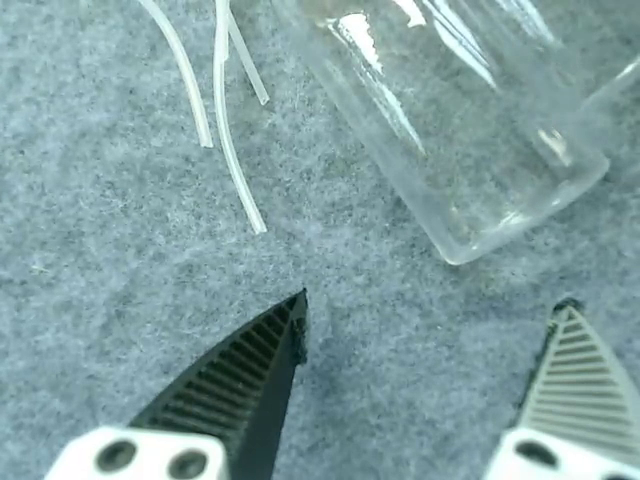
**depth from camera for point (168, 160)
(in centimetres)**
about 14.2 centimetres

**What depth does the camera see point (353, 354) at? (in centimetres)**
about 13.3 centimetres

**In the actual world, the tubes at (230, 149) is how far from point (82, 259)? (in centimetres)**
about 5.9 centimetres

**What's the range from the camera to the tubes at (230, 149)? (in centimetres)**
about 14.0 centimetres

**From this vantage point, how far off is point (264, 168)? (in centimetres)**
about 13.9 centimetres

